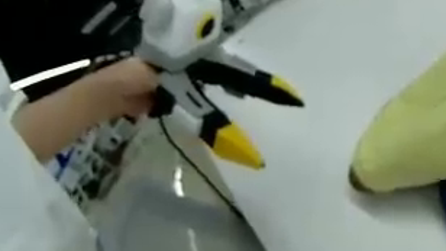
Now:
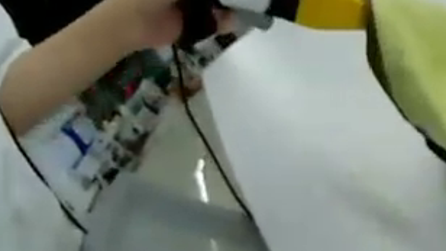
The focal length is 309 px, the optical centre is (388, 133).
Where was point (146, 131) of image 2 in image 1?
[125, 140]
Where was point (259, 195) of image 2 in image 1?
[245, 194]
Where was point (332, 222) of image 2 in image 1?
[308, 212]
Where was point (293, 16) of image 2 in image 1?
moved
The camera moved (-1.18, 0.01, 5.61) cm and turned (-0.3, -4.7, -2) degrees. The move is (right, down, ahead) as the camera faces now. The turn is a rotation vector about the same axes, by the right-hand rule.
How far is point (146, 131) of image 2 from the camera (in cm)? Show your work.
Same point in image 1: (125, 140)
Lens distortion: too large to triangulate
Estimated depth: about 406.5 cm
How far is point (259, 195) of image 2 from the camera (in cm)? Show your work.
Same point in image 1: (245, 194)
Lens distortion: too large to triangulate
Estimated depth: about 35.1 cm
